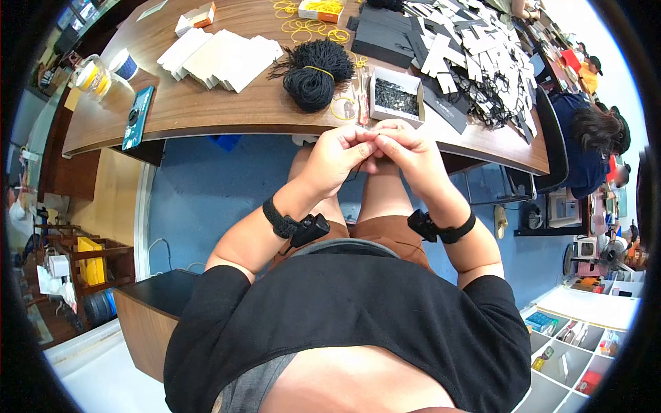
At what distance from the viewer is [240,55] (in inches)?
12.32

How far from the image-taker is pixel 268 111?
1.113 ft

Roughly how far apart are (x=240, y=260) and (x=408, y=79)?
1.491 ft

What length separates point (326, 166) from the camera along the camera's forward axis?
26.4 centimetres

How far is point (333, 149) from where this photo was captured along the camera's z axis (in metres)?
0.264

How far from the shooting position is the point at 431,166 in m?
0.239

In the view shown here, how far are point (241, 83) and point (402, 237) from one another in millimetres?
499

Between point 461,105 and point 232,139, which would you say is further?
point 232,139

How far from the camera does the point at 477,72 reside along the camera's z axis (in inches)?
11.82

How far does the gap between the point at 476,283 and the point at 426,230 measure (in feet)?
0.440

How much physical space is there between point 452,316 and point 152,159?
1.499 meters

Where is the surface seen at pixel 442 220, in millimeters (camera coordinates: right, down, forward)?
(164, 30, 278)

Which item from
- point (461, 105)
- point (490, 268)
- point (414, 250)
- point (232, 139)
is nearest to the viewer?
point (490, 268)

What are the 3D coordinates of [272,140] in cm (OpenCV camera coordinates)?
(-31.2, -32.2, 108.7)

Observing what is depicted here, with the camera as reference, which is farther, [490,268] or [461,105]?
[461,105]

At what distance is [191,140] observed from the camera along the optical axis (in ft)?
3.316

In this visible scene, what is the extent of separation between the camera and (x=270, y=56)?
335mm

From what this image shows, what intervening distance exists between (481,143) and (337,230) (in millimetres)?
408

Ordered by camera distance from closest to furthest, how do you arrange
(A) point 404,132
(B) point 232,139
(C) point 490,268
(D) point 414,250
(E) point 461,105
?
(A) point 404,132
(C) point 490,268
(E) point 461,105
(D) point 414,250
(B) point 232,139

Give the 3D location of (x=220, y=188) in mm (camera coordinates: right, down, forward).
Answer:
(-613, -62, 1076)

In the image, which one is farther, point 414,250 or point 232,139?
point 232,139

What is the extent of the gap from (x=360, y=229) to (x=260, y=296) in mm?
365

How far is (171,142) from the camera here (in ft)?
3.222
